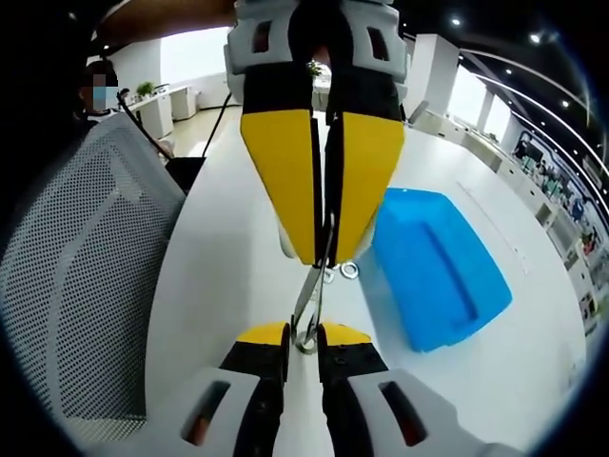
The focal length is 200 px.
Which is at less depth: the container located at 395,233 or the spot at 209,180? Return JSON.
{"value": "container located at 395,233"}
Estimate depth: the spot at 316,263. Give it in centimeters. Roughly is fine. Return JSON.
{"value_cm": 6}
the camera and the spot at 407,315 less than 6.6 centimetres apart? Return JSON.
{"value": false}
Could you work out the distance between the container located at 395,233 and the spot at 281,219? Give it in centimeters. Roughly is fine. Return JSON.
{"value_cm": 14}
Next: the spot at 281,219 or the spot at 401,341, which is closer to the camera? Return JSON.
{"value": "spot at 281,219"}
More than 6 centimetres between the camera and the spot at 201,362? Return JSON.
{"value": true}
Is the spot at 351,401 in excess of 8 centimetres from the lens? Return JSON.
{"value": false}
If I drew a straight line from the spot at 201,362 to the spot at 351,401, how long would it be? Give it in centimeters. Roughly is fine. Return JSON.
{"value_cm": 12}
